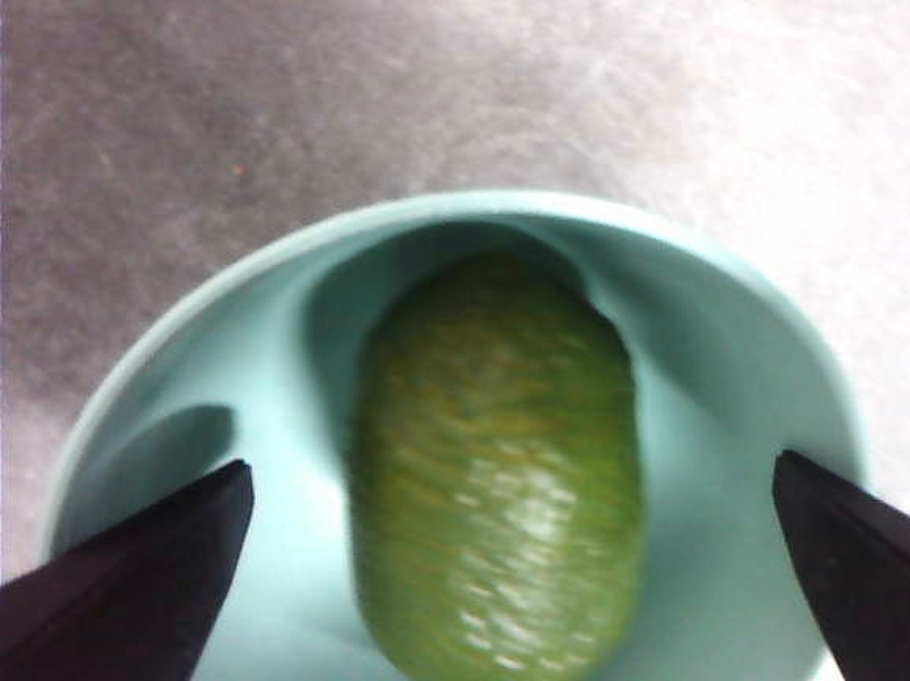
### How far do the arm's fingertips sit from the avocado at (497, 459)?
1.4 centimeters.

